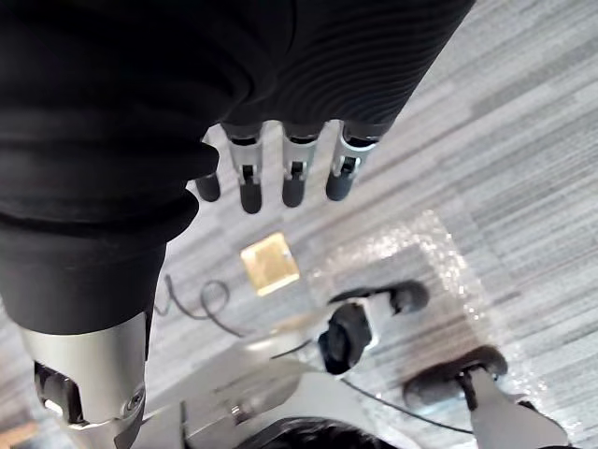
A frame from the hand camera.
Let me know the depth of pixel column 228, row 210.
69.5 centimetres or so.

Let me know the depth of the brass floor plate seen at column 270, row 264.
65.5 centimetres or so.

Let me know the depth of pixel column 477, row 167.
58.0 centimetres or so.

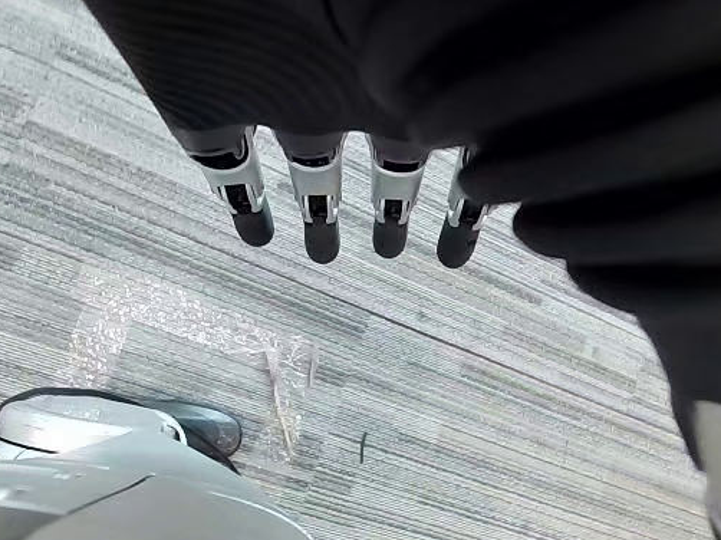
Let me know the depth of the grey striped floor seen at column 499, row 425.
62.5 centimetres or so.

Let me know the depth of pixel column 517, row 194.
6.2 centimetres or so.

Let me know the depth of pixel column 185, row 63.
7.9 centimetres or so.

